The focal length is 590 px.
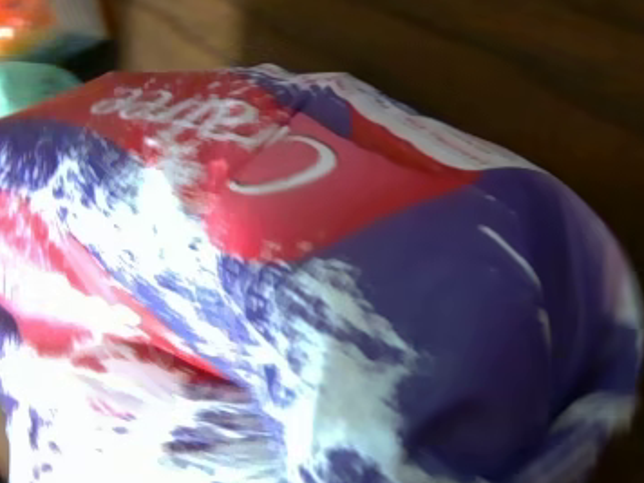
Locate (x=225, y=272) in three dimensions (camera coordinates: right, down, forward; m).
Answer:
(-0.011, 0.004, 0.070)

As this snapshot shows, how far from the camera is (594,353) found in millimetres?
67

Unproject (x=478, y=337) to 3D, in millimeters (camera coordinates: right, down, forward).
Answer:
(16, 10, 58)

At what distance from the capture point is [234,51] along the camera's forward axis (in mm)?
151

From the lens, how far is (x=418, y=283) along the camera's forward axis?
2.39 inches

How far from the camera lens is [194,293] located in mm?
75

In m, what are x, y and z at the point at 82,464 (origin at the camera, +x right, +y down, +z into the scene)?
(-0.038, 0.036, 0.099)

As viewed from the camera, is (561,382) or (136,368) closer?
(561,382)

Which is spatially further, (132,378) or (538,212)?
(132,378)

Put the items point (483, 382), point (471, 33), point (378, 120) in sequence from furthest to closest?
1. point (471, 33)
2. point (378, 120)
3. point (483, 382)

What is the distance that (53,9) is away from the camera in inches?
6.77

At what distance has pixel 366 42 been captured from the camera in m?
0.119

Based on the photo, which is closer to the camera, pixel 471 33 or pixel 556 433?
pixel 556 433

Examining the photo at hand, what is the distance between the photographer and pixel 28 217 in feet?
0.320

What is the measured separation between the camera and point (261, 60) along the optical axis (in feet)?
0.471

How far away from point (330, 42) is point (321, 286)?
78mm

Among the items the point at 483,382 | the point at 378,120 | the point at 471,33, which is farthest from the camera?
the point at 471,33

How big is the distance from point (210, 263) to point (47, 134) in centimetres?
4.3

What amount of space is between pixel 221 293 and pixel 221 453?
0.028 meters

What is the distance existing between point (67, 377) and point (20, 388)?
0.015 meters

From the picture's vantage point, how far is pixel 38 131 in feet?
0.324

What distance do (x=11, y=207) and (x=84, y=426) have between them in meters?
0.037
